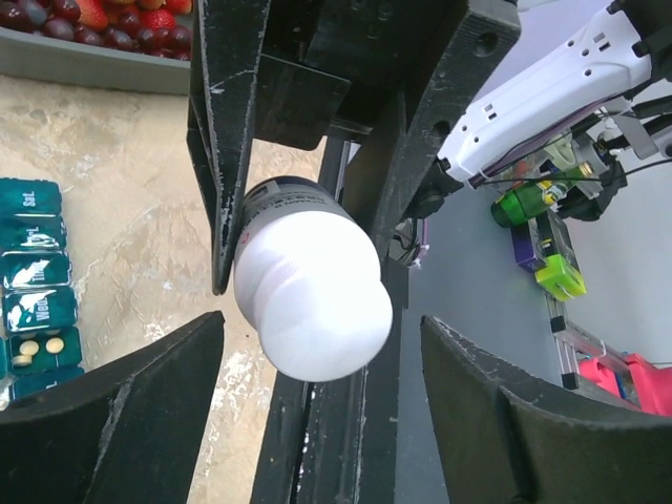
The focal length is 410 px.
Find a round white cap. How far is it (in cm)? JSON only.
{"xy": [322, 322], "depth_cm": 11.2}
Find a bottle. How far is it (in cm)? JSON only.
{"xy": [311, 293], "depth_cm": 11.1}
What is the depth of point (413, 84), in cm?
15.1
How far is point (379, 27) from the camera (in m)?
0.141
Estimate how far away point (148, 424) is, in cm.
9.0
